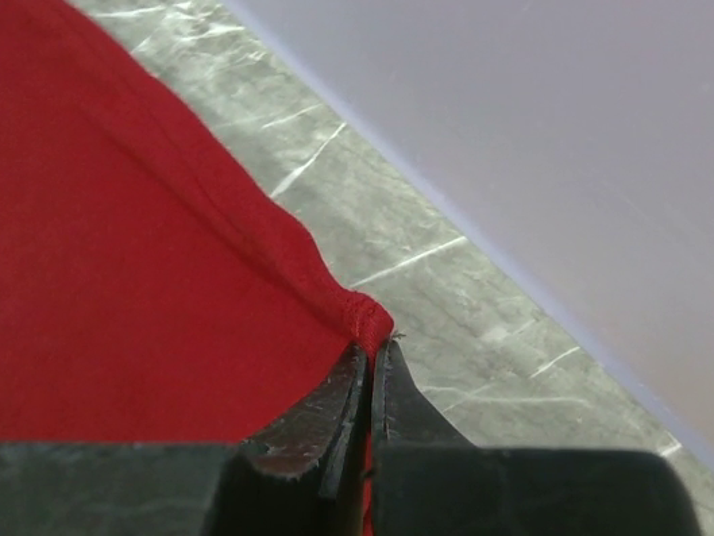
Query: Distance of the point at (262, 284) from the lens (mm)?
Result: 258 millimetres
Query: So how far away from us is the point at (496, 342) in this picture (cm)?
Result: 26.2 centimetres
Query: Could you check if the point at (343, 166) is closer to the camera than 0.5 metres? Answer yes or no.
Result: yes
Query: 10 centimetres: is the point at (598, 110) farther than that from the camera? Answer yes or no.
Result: yes
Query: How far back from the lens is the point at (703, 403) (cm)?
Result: 23.0 centimetres
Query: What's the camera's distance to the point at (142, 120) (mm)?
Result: 279 millimetres
